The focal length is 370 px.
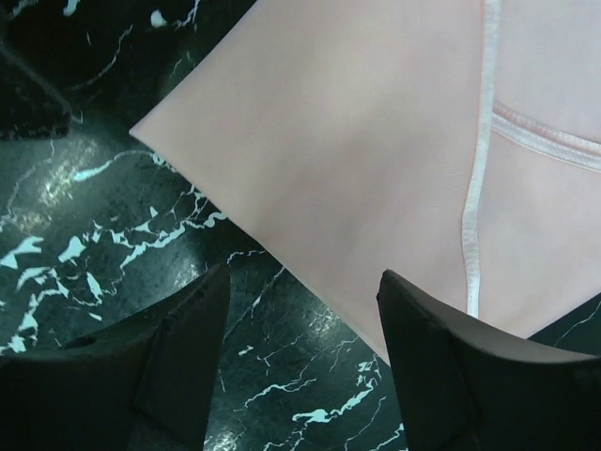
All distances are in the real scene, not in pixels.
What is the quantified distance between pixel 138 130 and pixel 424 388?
0.476ft

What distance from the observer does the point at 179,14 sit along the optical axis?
6.08 inches

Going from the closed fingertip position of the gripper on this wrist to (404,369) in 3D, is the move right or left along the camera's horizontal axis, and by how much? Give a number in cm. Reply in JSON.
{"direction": "right", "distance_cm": 3.1}

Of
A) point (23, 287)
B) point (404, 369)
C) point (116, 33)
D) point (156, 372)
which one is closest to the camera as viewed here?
point (156, 372)

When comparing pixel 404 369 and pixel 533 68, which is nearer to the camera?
pixel 404 369

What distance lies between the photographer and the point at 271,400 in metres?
0.210

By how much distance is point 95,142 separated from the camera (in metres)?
0.163

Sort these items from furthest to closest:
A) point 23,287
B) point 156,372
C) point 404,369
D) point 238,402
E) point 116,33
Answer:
point 238,402 > point 23,287 > point 116,33 > point 404,369 > point 156,372

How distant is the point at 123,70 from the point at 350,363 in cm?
18.7

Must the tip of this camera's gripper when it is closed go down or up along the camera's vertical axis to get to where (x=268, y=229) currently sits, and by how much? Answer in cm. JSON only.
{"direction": "up", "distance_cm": 1.9}

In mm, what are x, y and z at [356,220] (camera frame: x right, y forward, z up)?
(26, 183, 5)

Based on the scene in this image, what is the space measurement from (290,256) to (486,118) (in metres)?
0.117

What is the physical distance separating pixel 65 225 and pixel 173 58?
0.091 m

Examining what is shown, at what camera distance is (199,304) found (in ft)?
0.356

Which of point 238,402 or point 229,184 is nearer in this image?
point 229,184

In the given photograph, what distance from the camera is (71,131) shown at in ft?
0.526

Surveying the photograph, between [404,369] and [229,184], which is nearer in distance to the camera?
[404,369]

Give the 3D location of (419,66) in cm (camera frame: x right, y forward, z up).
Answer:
(5.1, 16.3, 7.3)

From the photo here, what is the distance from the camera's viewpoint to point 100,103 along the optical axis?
159 millimetres

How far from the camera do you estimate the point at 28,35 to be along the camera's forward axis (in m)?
0.149

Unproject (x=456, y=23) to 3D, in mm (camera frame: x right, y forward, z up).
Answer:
(68, 163, 92)

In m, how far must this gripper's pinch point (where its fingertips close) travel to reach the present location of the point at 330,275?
0.046

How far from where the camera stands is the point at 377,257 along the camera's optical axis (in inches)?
7.58

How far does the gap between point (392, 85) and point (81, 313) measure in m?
0.185

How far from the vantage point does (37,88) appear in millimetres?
102

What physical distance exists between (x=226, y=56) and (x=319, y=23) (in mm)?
43

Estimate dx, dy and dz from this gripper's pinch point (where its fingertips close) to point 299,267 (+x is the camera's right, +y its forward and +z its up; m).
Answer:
(-0.001, 0.041, 0.000)
